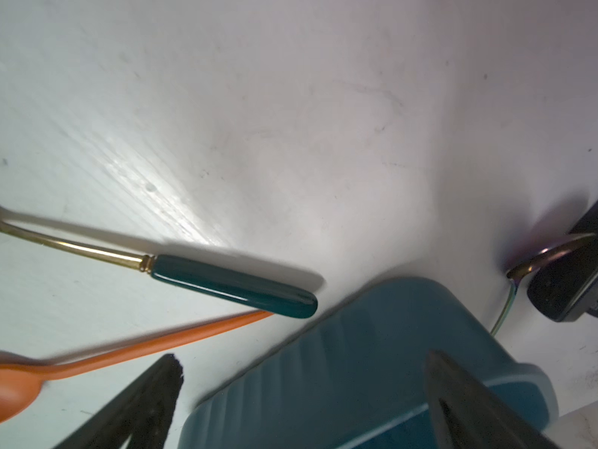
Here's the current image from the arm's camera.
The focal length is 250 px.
- Does the point at column 337, row 389 lie beyond 22 cm of the camera?
a: No b: Yes
- a
- Could you work out the distance between the point at column 337, row 389 and the point at column 303, row 34?
a: 14 cm b: 25 cm c: 4 cm d: 8 cm
- a
- Estimate the distance between the camera and the point at column 31, row 376.
a: 8 cm b: 14 cm
- b
- What distance is there between the point at column 97, row 187 and the point at column 177, row 323?
a: 8 cm b: 43 cm c: 14 cm d: 25 cm
- a
